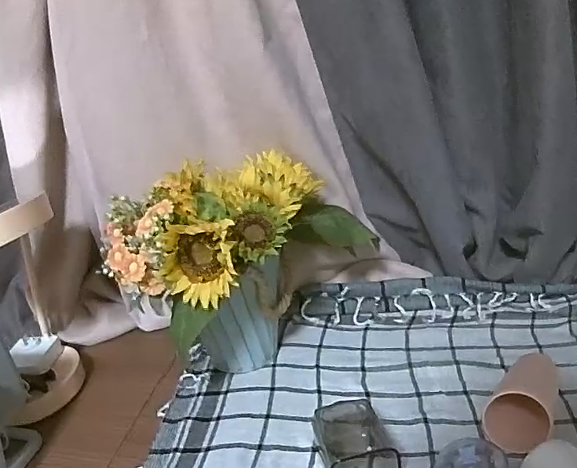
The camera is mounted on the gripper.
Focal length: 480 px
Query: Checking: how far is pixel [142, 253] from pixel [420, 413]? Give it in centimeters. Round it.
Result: Best guess: 35 centimeters.
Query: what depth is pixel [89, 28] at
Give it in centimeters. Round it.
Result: Roughly 61 centimeters.
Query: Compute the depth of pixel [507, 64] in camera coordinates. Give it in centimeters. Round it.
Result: The depth is 58 centimeters.
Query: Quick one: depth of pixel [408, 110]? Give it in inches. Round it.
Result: It's about 23 inches away.
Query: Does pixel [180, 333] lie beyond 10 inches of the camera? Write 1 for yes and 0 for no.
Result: 1
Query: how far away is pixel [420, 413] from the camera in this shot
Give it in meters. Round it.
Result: Around 0.49 meters.
